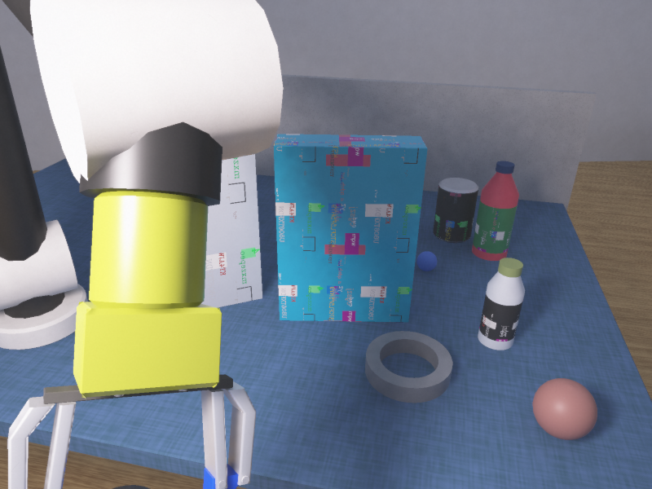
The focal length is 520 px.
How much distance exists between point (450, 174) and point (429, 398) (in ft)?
2.278

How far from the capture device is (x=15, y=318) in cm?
72.0

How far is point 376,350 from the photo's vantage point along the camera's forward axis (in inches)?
27.08

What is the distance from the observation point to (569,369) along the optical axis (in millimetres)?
695

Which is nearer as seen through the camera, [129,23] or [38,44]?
[129,23]

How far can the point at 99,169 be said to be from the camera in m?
0.276

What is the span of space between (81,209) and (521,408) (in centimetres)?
94.8

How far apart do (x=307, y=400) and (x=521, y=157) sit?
795 mm

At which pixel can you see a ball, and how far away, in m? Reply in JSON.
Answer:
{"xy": [426, 261], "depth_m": 0.893}

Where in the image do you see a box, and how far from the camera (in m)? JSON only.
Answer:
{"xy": [347, 225], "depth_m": 0.705}

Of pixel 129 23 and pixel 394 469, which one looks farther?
pixel 394 469

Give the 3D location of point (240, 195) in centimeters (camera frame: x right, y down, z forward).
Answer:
(-12.2, -7.0, 73.8)

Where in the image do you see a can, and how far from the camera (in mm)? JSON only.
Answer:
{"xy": [455, 209], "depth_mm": 973}

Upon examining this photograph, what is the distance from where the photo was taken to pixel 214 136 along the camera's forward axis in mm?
298

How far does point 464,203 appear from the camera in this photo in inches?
38.04

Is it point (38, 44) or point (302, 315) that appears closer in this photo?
point (38, 44)

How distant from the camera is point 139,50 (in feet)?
0.850

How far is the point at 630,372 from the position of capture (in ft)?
2.267

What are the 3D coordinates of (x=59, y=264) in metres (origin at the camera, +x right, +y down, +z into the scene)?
(-0.361, 0.027, 0.704)

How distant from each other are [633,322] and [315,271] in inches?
62.62
